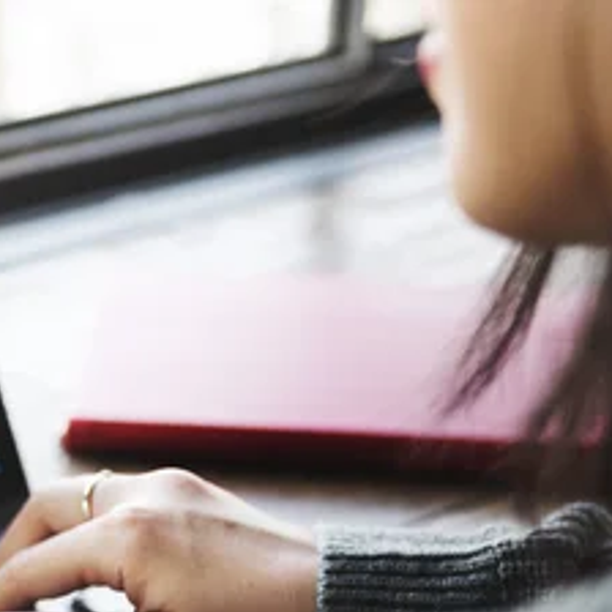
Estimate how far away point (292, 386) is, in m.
1.34
